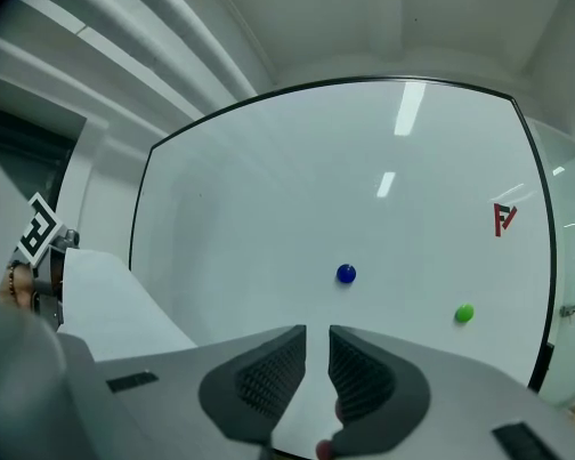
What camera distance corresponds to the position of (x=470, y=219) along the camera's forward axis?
184mm

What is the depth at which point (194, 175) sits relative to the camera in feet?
1.456

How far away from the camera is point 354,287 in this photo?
9.68 inches

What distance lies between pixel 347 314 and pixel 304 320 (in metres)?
0.074

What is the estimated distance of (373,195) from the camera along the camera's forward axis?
256 mm

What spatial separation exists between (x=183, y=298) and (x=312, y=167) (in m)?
0.430

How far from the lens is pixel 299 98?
35.2cm

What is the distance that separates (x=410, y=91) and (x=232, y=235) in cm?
48.5

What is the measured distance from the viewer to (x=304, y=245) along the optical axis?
289 mm

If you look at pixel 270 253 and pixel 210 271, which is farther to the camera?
pixel 210 271

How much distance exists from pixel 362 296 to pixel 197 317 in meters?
0.368

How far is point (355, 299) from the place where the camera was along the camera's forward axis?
0.794 ft

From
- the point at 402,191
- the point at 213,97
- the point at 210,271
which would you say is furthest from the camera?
the point at 213,97

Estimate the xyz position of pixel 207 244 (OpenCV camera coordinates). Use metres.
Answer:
(-0.182, 0.032, 0.380)

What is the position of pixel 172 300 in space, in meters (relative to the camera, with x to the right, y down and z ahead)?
(-0.313, 0.184, 0.412)

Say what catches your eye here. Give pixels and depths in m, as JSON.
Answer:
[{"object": "round blue magnet", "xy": [346, 274], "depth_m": 0.250}, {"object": "round green magnet", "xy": [463, 313], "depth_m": 0.166}]

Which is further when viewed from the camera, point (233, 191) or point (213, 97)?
point (213, 97)

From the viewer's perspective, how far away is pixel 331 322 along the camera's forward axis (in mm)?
250
